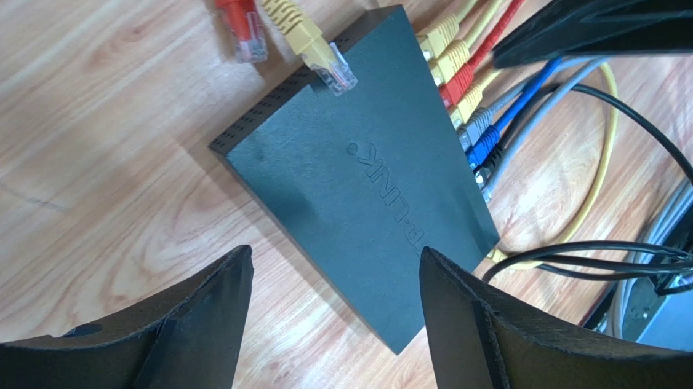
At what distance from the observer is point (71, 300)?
15.4 centimetres

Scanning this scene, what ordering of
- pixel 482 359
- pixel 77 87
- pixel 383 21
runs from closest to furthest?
1. pixel 482 359
2. pixel 77 87
3. pixel 383 21

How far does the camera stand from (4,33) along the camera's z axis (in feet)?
0.410

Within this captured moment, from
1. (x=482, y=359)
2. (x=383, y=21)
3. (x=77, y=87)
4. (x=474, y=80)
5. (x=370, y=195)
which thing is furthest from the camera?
(x=474, y=80)

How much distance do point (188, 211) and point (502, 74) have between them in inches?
8.02

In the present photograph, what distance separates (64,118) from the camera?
13.9cm

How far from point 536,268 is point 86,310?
32.7cm

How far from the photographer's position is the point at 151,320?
0.256 feet

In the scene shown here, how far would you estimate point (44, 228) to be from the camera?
14.3cm

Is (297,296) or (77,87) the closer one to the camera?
(77,87)

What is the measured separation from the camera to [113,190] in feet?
0.501

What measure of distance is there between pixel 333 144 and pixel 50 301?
5.08 inches

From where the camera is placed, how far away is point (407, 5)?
0.666 feet

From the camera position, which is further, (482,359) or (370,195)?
(370,195)

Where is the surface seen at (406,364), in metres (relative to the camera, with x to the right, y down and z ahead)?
(0.043, 0.122, 0.281)

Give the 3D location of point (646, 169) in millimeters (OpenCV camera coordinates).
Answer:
(302, -25, 407)

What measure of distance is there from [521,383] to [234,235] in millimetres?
144

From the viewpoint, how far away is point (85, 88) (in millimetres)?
140

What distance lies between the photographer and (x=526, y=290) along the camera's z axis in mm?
344

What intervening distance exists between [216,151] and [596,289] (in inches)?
16.83

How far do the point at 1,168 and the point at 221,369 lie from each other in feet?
0.341

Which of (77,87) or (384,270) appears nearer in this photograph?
(77,87)

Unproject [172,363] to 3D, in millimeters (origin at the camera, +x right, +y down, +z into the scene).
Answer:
(-34, 33, 76)
